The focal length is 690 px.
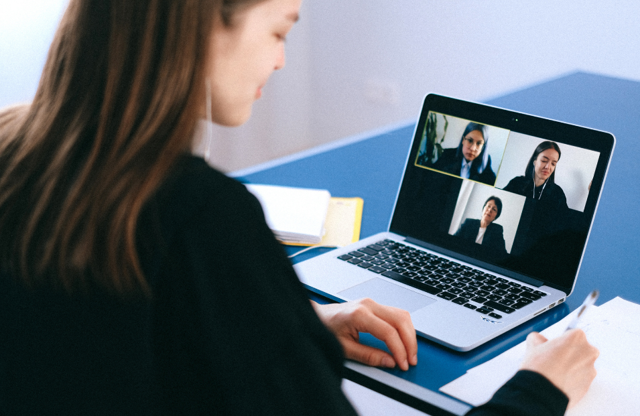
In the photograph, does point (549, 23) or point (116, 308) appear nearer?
point (116, 308)

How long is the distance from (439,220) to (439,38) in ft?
7.80

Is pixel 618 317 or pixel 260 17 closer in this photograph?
pixel 260 17

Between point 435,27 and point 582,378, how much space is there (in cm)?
275

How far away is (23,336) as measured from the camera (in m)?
0.62

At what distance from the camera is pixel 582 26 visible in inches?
113

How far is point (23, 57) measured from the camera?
2.45 meters

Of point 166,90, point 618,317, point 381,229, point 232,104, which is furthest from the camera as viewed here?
point 381,229

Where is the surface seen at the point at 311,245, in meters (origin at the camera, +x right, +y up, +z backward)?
(-0.01, -0.06, -1.17)

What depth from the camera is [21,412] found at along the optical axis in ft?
2.15

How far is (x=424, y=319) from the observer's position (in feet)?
2.97

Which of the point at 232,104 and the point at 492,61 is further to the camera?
the point at 492,61

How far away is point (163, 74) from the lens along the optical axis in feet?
1.90

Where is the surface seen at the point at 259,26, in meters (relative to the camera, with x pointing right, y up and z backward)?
(-0.06, 0.17, -0.65)

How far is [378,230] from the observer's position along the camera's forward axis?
47.4 inches

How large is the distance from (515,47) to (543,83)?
1.05 metres

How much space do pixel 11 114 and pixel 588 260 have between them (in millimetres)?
861

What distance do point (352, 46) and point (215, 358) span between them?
319 centimetres

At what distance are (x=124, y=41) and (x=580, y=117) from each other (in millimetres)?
1457

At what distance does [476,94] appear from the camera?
326cm

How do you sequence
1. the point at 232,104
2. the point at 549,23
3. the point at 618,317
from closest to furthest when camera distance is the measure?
the point at 232,104, the point at 618,317, the point at 549,23

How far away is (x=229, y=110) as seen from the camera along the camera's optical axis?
2.28 ft

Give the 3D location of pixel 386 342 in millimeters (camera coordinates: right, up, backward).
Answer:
(80, -162, -825)
